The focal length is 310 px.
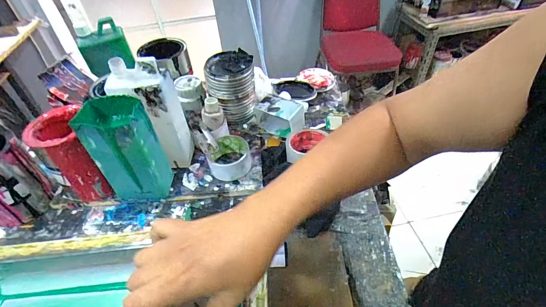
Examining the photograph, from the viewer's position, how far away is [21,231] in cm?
54.7

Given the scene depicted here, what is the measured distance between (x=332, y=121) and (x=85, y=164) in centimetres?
50.2

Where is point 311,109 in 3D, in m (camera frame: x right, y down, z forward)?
(0.094, -0.108, 0.748)

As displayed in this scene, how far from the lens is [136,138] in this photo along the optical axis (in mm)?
459

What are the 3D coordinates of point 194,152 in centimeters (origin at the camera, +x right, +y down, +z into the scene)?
(-16.5, -0.1, 64.2)

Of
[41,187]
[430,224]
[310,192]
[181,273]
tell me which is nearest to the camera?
[181,273]

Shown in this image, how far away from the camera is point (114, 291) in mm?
427

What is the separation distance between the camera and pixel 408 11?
5.836 ft

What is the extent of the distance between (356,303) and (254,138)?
37.1 cm

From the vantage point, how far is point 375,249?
489 mm

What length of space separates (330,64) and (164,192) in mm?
1696

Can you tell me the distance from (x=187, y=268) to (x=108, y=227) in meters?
0.363

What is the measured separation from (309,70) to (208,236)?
2.205ft

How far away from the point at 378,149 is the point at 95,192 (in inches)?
19.50

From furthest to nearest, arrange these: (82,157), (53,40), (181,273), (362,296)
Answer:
(53,40), (82,157), (362,296), (181,273)

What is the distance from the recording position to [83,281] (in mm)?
450

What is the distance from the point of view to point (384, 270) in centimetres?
46.3

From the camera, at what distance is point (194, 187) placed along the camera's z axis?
22.92 inches

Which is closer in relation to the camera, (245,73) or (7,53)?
(245,73)

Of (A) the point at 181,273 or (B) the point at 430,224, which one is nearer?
(A) the point at 181,273

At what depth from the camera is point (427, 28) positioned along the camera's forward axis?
177.6cm

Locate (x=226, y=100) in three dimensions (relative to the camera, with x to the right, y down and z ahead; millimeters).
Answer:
(-99, -113, 651)

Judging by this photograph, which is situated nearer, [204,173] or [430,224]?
[204,173]
